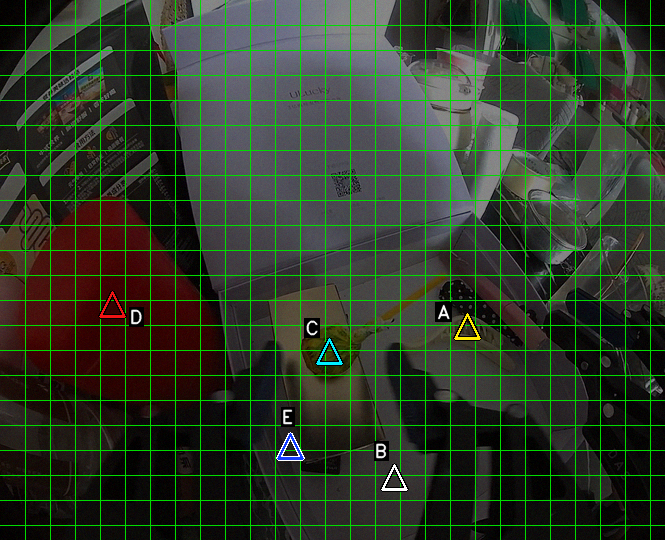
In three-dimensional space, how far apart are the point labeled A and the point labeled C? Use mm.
133
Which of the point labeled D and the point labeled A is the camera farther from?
point labeled A
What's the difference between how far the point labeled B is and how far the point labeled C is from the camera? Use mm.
26
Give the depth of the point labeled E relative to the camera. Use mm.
155
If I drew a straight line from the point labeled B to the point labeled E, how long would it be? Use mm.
81
